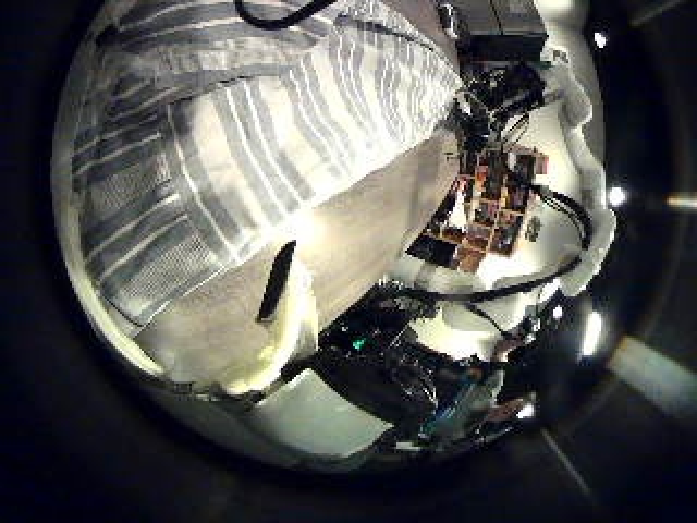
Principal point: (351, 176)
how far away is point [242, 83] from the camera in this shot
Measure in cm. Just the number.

9.4

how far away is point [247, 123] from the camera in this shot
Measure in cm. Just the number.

10.0

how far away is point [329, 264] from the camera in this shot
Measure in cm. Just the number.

20.9

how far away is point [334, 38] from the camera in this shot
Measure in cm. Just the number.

14.0

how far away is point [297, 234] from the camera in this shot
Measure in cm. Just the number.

16.8

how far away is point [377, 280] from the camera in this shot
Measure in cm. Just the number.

31.3

